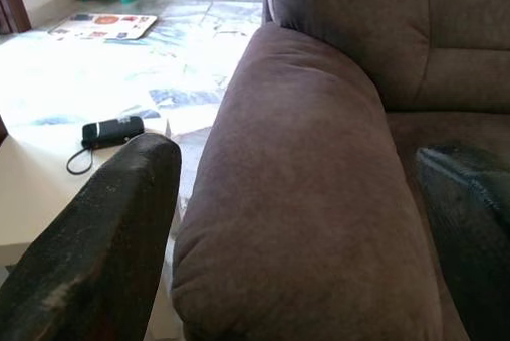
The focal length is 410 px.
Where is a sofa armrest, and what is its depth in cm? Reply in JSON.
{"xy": [303, 267], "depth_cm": 35.6}
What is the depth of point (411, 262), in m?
0.403
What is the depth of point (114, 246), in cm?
6.0
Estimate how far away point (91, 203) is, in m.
0.067
